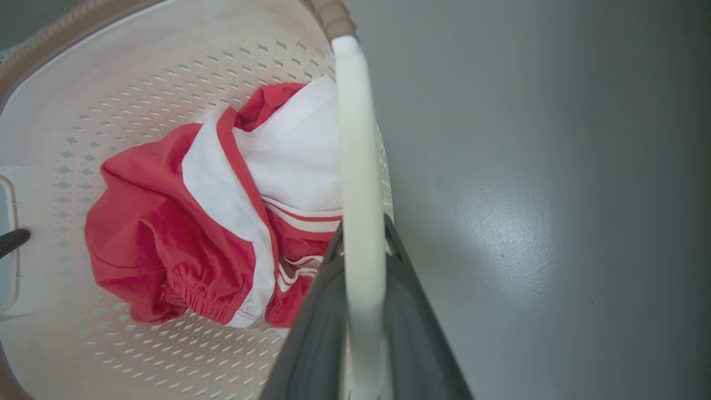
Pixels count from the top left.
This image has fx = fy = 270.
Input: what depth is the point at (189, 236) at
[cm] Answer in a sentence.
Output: Seen from the camera, the point at (189, 236) lies at a depth of 22.2 centimetres.
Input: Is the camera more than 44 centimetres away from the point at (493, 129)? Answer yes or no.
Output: no
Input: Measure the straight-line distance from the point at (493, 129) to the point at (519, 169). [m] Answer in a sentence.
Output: distance from the point at (493, 129) to the point at (519, 169) is roughly 0.037 metres
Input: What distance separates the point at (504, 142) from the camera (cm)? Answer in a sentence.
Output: The point at (504, 142) sits 20.6 centimetres from the camera.
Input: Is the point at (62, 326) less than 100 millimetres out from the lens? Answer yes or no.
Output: no
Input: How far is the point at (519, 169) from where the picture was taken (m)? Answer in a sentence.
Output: The camera sees the point at (519, 169) at a depth of 0.204 metres.
